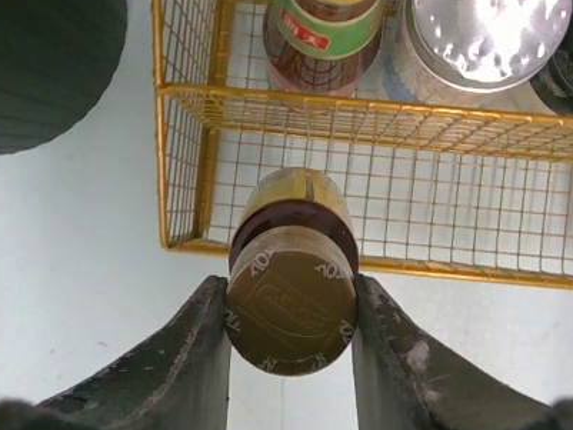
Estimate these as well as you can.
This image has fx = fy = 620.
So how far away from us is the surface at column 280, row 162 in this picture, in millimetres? about 400 mm
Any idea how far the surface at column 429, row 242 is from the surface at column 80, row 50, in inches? about 9.5 in
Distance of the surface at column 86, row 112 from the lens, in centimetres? about 40.3 cm
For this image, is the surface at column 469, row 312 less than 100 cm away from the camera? yes
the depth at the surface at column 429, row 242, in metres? about 0.400 m
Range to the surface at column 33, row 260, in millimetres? about 412 mm
